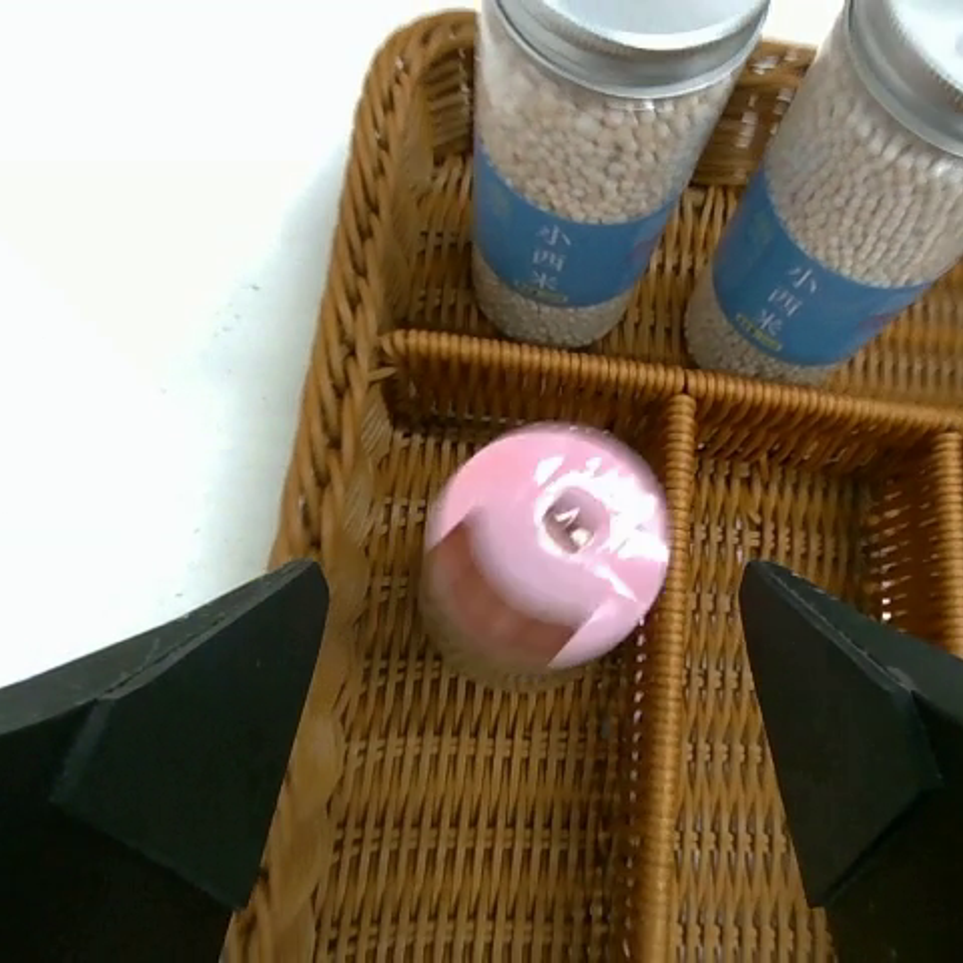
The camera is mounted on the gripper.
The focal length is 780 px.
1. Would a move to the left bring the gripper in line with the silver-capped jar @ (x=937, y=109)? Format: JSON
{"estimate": false}
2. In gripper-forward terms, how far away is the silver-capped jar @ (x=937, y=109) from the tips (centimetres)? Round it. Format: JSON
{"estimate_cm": 7}
